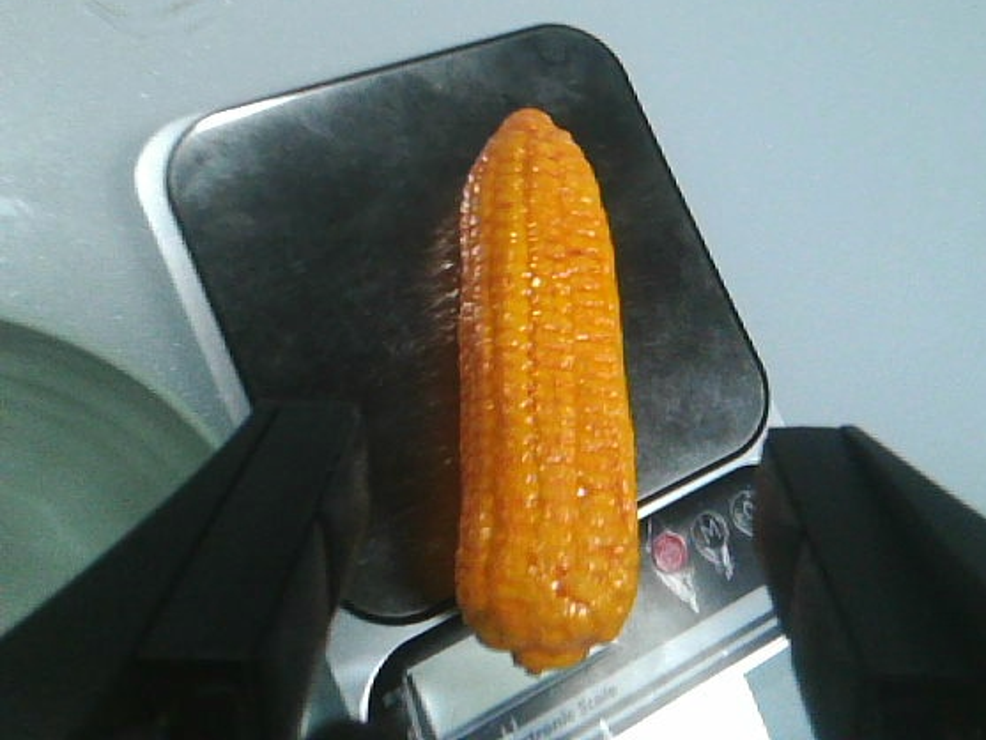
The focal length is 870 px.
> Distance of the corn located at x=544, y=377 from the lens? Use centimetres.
19.6 cm.
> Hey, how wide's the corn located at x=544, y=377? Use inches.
1.5 in.
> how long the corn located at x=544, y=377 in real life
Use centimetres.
13.3 cm.
